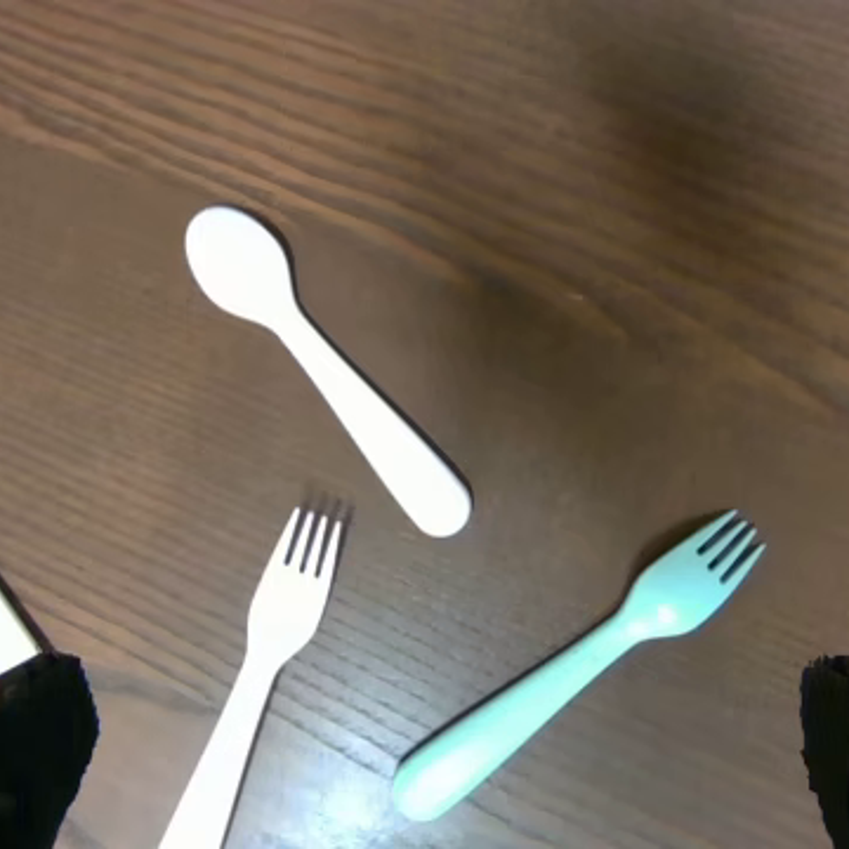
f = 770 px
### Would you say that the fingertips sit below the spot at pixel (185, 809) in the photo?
nope

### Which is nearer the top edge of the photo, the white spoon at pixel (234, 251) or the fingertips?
the white spoon at pixel (234, 251)

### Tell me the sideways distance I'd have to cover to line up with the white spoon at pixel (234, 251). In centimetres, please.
7.9 cm left

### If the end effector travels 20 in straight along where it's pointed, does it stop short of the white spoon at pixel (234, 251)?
nope

